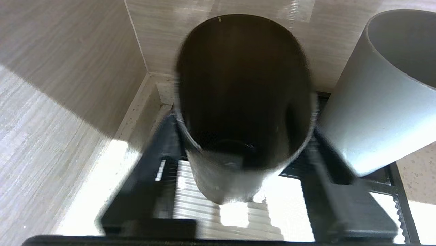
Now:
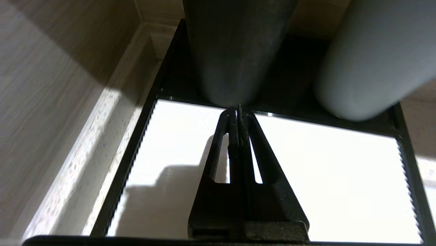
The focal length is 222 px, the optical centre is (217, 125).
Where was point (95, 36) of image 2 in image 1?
[106, 95]
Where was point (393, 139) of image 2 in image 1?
[391, 197]
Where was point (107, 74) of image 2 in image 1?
[114, 127]
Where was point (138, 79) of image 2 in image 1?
[143, 127]
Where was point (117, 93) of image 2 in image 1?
[124, 145]
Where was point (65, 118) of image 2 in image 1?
[75, 176]
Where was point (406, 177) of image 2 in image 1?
[405, 238]
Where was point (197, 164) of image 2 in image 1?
hidden
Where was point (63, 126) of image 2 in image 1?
[73, 184]
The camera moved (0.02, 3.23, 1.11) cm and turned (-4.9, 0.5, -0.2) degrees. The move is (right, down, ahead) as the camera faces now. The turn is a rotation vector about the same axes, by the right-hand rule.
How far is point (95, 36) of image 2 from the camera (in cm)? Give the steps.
Same point in image 1: (106, 95)
Lens distortion: small
Corrected for the turn = (106, 95) rotated by (4.9, -0.5, 0.2) degrees = (102, 75)
Disparity in y = 75 - 36 = 39 px
Pixels from centre = 75 - 125 = -50 px
Depth = (focal length * move down - pixels from centre * move ahead) / disparity = (222 * 3.23 - (-50) * 1.11) / 39 = (717.06 - (-55.5)) / 39 = 772.56 / 39 = 19.8 cm
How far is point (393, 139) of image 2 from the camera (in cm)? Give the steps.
Same point in image 1: (391, 197)
Lens distortion: small
Corrected for the turn = (391, 197) rotated by (4.9, -0.5, 0.2) degrees = (384, 177)
Disparity in y = 177 - 139 = 38 px
Pixels from centre = 177 - 125 = 52 px
Depth = (focal length * move down - pixels from centre * move ahead) / disparity = (222 * 3.23 - 52 * 1.11) / 38 = (717.06 - 57.72) / 38 = 659.34 / 38 = 17.4 cm
